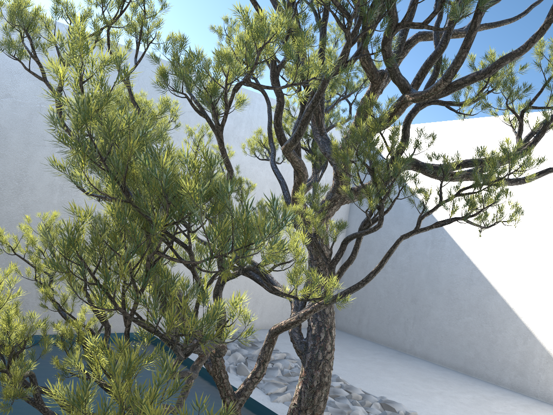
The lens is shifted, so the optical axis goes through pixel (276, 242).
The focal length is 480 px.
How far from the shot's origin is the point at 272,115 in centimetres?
563

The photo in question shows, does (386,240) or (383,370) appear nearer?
(383,370)

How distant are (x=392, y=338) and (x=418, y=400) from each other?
1896 mm

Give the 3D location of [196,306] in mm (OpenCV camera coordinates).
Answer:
(-159, 128, 946)

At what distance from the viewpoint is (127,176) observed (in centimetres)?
82

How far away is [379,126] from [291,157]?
0.37 meters

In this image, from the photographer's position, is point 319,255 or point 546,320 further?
point 546,320

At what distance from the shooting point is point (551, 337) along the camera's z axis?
445 cm

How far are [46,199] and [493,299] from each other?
14.5 ft

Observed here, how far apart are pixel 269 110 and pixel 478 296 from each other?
11.4 ft

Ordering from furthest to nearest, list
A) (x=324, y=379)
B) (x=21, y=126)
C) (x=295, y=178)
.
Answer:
(x=21, y=126) → (x=324, y=379) → (x=295, y=178)

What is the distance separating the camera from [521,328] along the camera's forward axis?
15.3 ft

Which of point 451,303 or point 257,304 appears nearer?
point 451,303

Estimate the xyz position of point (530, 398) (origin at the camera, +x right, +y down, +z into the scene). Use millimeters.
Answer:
(2390, 1470, 4493)

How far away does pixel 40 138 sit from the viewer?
4142 millimetres

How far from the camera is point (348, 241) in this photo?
1.80 metres

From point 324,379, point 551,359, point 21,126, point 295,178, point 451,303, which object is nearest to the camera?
point 295,178

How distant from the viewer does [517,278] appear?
4.74 m

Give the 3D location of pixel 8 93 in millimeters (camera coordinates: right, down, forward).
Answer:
(-2220, -1231, 3964)

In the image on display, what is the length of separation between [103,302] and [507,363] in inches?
191

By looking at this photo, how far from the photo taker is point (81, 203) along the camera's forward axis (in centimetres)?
441

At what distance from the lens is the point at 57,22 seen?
413 cm

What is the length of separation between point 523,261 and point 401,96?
355 cm
